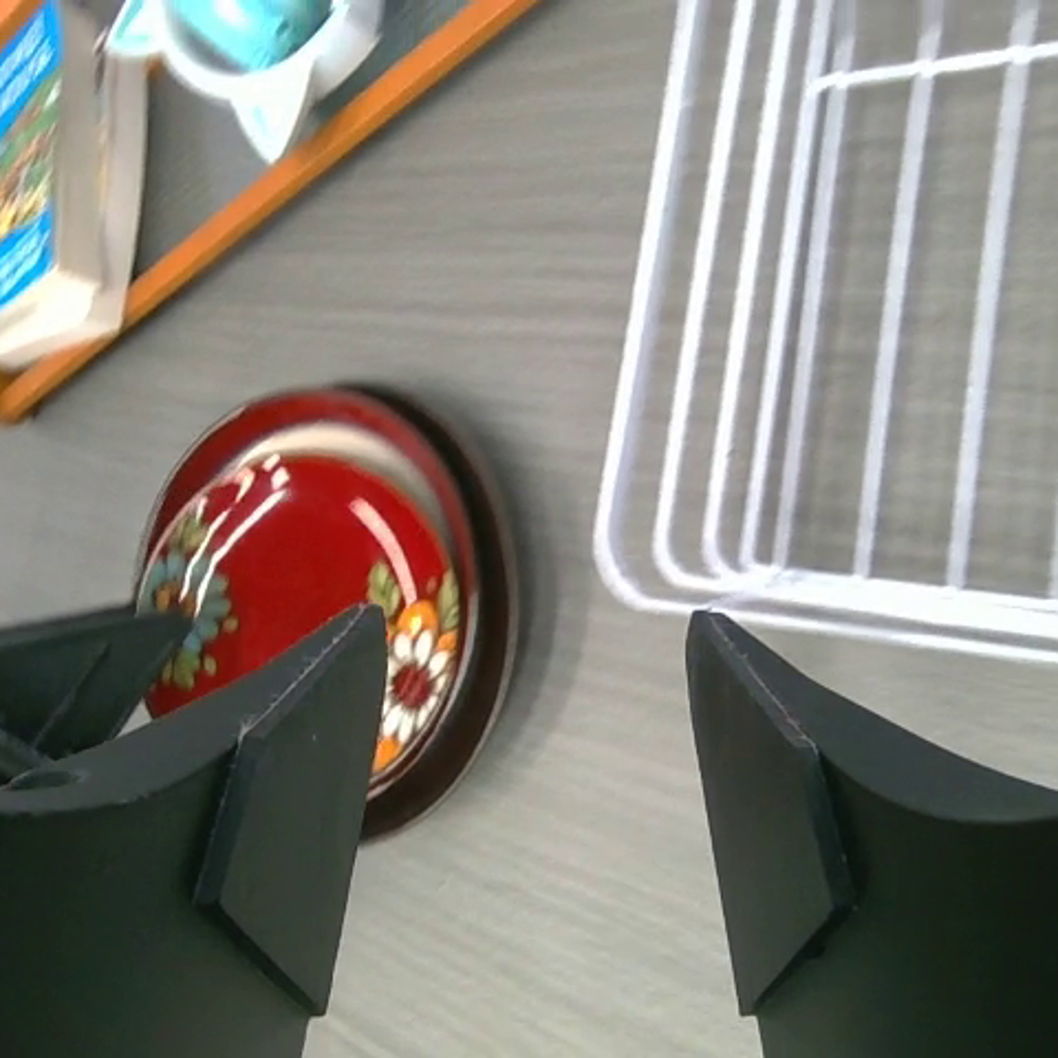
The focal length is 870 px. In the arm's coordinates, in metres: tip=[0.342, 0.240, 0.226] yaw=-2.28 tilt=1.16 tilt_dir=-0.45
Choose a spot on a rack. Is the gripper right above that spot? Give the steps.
Rack: pixel (439, 34)
Going straight down, the gripper lands at: (816, 680)
Error right in the picture ≈ -0.159 m
Error up in the picture ≈ 0.326 m
Picture right, in the arm's axes = (cos(yaw), sin(yaw)) = (cos(-2.28), sin(-2.28)) = (-0.651, -0.759)
Picture up, in the arm's axes = (-sin(yaw), cos(yaw)) = (0.759, -0.651)
Move = error right × picture right + error up × picture up = -0.159 × (-0.651, -0.759) + 0.326 × (0.759, -0.651) = (0.351, -0.092) m
New position = tip + move = (0.342, 0.240) + (0.351, -0.092) = (0.693, 0.148) m
Distance to move = √(0.351² + (-0.092)²) = 0.363 m
Lined up (within 0.02 m)? 0.363 ≥ 0.02, so no
